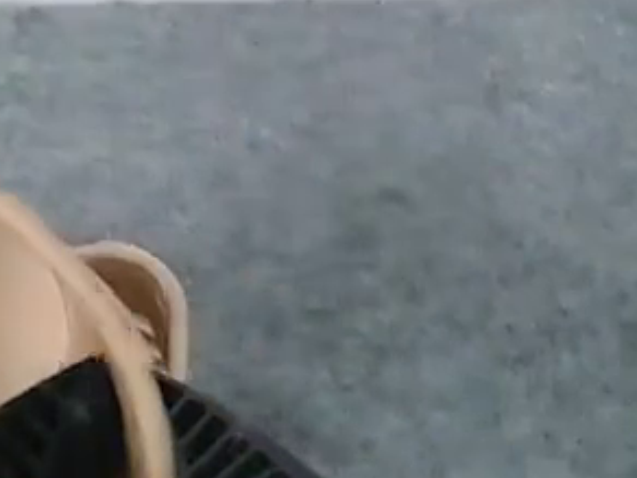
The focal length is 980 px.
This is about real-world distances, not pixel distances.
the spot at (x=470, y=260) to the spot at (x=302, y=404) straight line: 81 millimetres
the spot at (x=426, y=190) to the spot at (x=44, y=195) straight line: 147 millimetres
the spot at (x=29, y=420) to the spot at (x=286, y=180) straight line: 269 millimetres
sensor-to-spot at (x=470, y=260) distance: 362 millimetres
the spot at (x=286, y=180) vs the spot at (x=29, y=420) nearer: the spot at (x=29, y=420)
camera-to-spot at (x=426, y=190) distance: 377 millimetres
